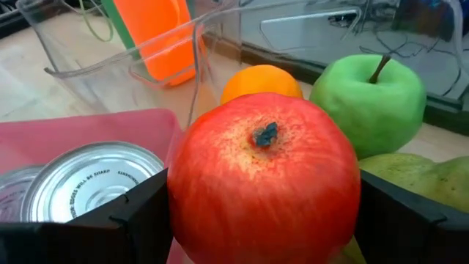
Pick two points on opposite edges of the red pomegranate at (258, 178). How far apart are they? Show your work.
True size ≈ 6.2 cm
Edges: (168, 178), (358, 178)
Size in pixels = 358 - 168 = 190 px
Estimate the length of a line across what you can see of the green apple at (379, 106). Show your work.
True size ≈ 7.4 cm
Edges: (339, 58), (408, 141)
Size in pixels = √((408 - 339)² + (141 - 58)²) = 108 px
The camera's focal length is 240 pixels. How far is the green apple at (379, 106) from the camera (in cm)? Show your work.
Distance = focal length × true size / size in pixels = 240 × 7.4 / 108 = 16.4 cm
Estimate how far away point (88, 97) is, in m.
0.322
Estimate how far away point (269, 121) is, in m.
0.078
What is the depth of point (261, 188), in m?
0.066
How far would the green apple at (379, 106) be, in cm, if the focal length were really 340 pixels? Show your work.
Distance = focal length × true size / size in pixels = 340 × 7.4 / 108 = 23.3 cm
